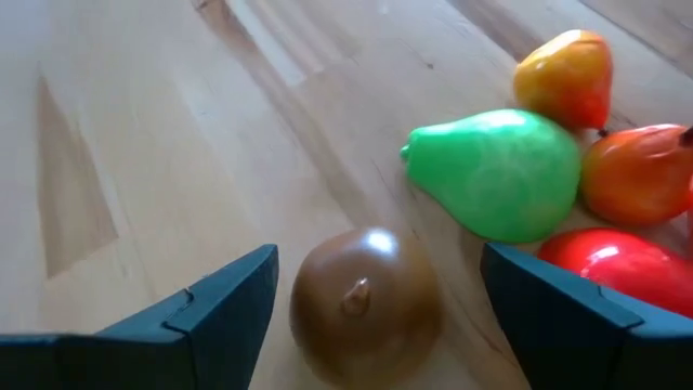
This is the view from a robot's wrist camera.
1. Suppose someone rolled the brown round fruit near 363,302 directly at the green pear. Would it head toward the left or right of the photo?
Right.
2. Using pixel coordinates with the origin at the top-left corner, does the yellow-orange fruit near 564,78 have a larger x value than the brown round fruit near 363,302?
Yes.
3. Is the green pear closer to the image's left edge than to its right edge?
No.
4. Should the camera swing left or right to carry the yellow-orange fruit near 564,78 away from the centre of the view?
Left.
5. Trimming the picture strip by strip from its bottom, does the yellow-orange fruit near 564,78 survive longer than the brown round fruit near 363,302?
Yes.
